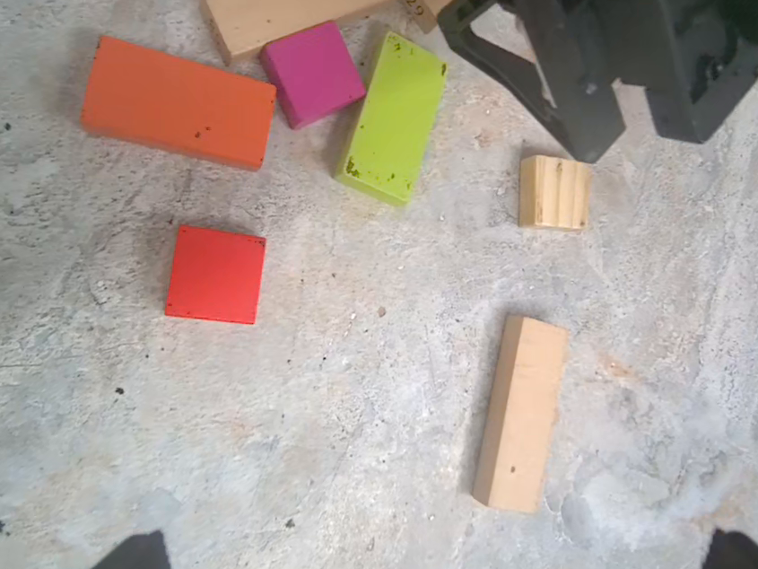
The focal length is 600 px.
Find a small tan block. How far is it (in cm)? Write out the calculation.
Location: (535, 343)
Edge pixels: (489, 408), (554, 420)
Apparent size = sqrt((554 - 489)^2 + (420 - 408)^2) = 66 px
Physical size ≈ 3.0 cm
Distance = focal length * physical size / apparent size = 600 * 3.0 / 66 = 27.3 cm
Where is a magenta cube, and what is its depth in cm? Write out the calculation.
Location: (308, 62)
Edge pixels: (276, 89), (350, 57)
Apparent size = sqrt((350 - 276)^2 + (89 - 57)^2) = 81 px
Physical size ≈ 3.1 cm
Distance = focal length * physical size / apparent size = 600 * 3.1 / 81 = 23.0 cm
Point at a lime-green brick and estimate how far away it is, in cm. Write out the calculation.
Location: (404, 91)
Edge pixels: (369, 195), (420, 46)
Apparent size = sqrt((420 - 369)^2 + (195 - 46)^2) = 157 px
Physical size ≈ 6.3 cm
Distance = focal length * physical size / apparent size = 600 * 6.3 / 157 = 24.1 cm
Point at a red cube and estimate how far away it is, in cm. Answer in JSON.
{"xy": [212, 286], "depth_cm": 21.0}
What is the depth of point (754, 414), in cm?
33.4
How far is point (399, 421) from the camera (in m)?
0.250
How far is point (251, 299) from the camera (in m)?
0.216
